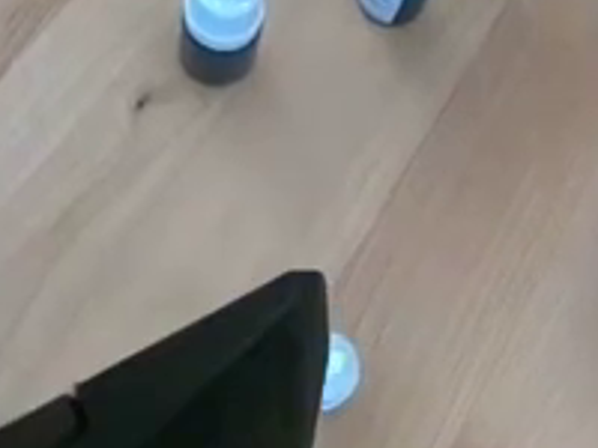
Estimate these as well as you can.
Operator: Report the depth value at the surface at (458, 147). I need it in inches.
Robot: The depth is 10.5in.
Operator: Tell me the distance from the viewpoint to the surface at (82, 147). I need it in inches.
Robot: Approximately 10.0in.
Operator: What's the z-distance of the surface at (58, 321) from the camera? I need it in inches.
Robot: Roughly 9.6in from the viewpoint.
Operator: Tell me how far it is between the surface at (276, 135) and the surface at (82, 147). I need it in inches.
Robot: I get 1.8in.
